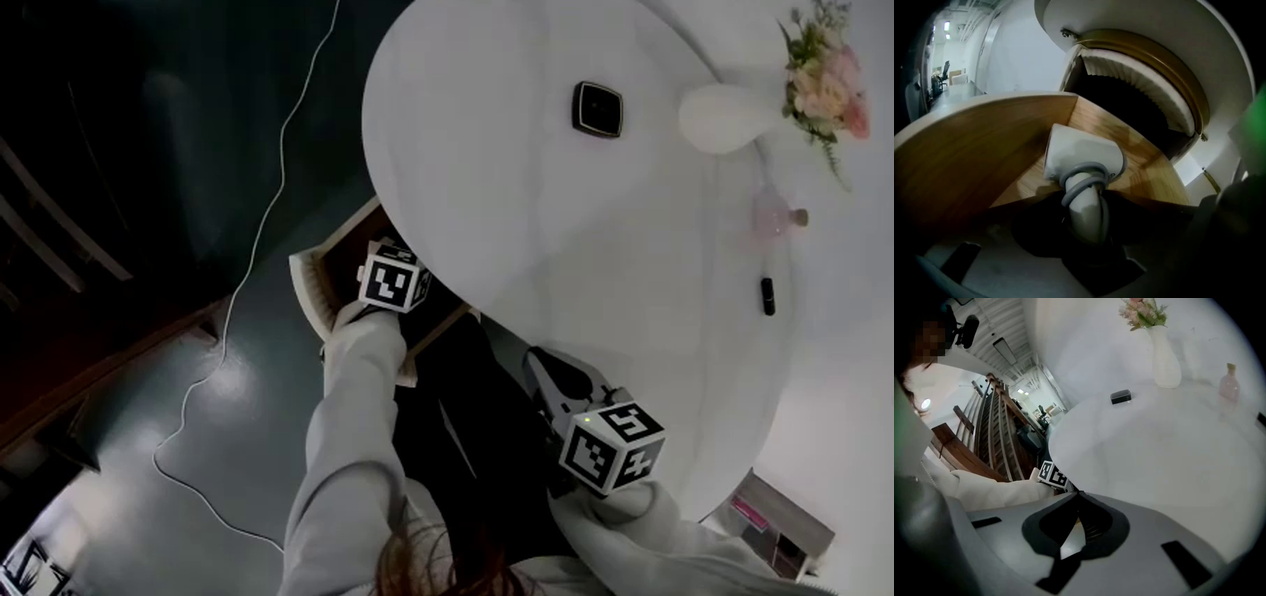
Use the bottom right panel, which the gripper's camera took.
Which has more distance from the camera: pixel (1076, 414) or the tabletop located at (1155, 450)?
The farther one is pixel (1076, 414).
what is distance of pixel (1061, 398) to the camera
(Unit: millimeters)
About 2797mm from the camera.
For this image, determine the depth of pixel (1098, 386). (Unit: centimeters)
Its depth is about 80.3cm.
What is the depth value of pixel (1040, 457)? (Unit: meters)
That's 1.840m.
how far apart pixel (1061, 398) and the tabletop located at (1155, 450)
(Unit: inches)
Somewhere around 129.7in.
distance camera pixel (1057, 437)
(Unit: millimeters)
I'd say 288mm.
